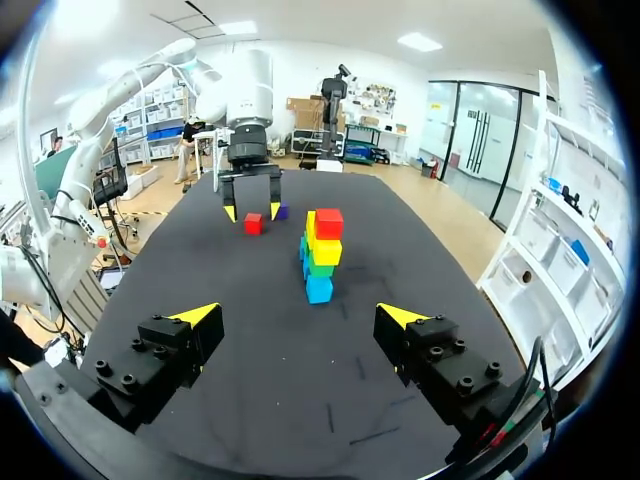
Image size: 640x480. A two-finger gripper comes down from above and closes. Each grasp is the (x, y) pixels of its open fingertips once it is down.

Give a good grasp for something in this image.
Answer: [[304, 216], [344, 247]]

